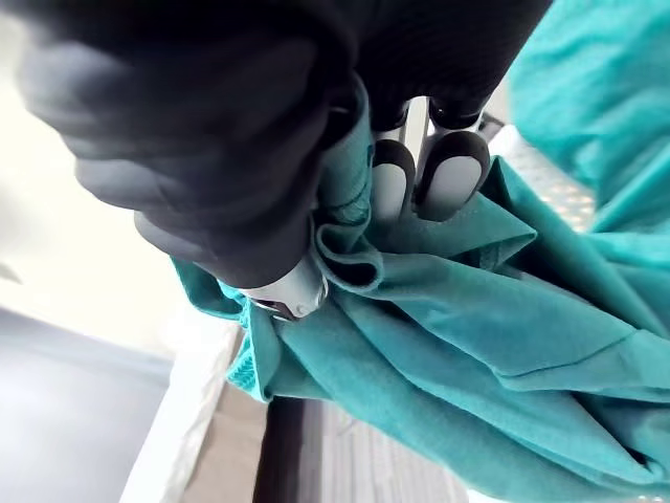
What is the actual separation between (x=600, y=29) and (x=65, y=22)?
274 mm

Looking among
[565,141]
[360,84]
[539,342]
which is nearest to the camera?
[360,84]

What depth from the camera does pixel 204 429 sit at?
3.972ft

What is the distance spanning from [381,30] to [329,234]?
0.046 m

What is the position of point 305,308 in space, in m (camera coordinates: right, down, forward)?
(-0.007, 0.014, 0.098)

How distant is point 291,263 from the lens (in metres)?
0.084

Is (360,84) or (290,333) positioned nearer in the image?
(360,84)

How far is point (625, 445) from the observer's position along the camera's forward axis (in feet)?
0.330

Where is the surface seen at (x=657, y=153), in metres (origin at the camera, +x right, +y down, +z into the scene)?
(0.168, -0.056, 0.156)

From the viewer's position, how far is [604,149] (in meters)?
0.180

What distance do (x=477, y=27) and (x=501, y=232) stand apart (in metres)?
0.072

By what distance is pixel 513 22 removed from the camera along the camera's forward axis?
0.062 m

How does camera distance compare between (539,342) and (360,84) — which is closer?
(360,84)

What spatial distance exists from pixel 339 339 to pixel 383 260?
3.0 cm

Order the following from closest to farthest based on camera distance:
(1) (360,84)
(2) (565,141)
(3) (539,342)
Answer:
(1) (360,84)
(3) (539,342)
(2) (565,141)

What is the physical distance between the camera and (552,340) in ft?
0.303

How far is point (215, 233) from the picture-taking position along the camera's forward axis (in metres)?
0.067

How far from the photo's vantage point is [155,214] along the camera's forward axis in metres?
0.062

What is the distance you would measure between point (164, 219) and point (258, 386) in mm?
61

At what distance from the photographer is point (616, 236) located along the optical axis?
0.137m

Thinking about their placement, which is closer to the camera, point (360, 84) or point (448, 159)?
point (360, 84)

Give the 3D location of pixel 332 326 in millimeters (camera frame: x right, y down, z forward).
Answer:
(2, 21, 104)

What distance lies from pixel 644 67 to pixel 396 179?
174mm
